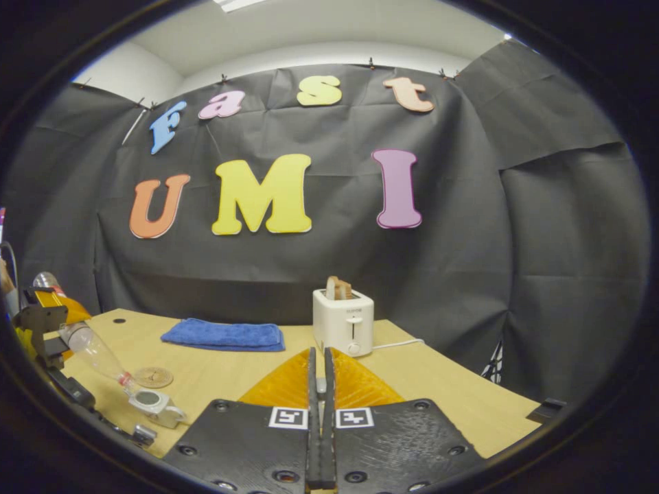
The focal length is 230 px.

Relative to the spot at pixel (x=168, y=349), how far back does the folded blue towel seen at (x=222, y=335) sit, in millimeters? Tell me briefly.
Looks like 133 mm.
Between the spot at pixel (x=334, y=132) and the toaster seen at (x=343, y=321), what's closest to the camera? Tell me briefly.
Closer: the toaster seen at (x=343, y=321)
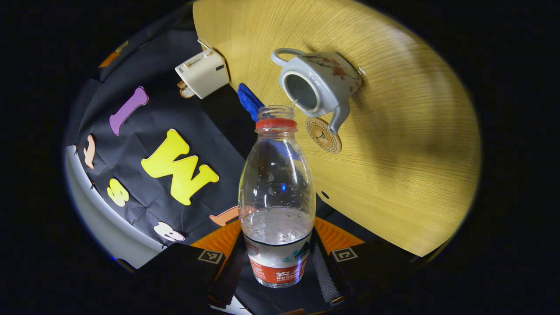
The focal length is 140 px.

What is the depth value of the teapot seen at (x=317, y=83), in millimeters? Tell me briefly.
About 113 mm from the camera.
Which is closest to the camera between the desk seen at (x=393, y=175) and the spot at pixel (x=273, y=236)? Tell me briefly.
the spot at pixel (x=273, y=236)
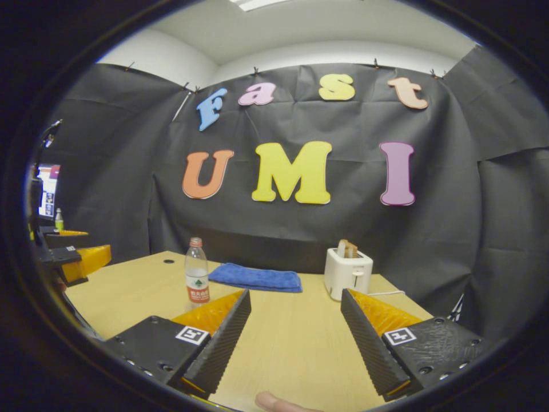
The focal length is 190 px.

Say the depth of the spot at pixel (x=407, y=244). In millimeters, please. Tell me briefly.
Estimated at 625 mm.
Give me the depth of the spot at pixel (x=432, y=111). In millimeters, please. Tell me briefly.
Around 530 mm.
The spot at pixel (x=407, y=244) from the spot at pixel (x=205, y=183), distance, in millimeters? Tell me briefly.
Roughly 1022 mm.
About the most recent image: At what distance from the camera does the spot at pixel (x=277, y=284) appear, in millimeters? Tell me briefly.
Looks like 649 mm.
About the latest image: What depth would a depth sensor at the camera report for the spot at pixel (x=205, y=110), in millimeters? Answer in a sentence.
It's about 1021 mm away.
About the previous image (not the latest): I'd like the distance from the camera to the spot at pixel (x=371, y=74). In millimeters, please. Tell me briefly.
108 mm from the camera.
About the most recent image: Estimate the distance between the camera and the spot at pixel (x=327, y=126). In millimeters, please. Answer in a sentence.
The camera is 766 mm from the spot at pixel (x=327, y=126).
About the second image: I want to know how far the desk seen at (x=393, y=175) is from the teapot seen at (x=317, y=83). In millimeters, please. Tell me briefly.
Around 236 mm.
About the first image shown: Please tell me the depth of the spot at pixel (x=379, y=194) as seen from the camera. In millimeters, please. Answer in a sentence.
It's roughly 702 mm from the lens.
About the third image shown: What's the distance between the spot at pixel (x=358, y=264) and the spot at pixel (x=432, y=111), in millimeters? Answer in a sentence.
It comes to 850 mm.
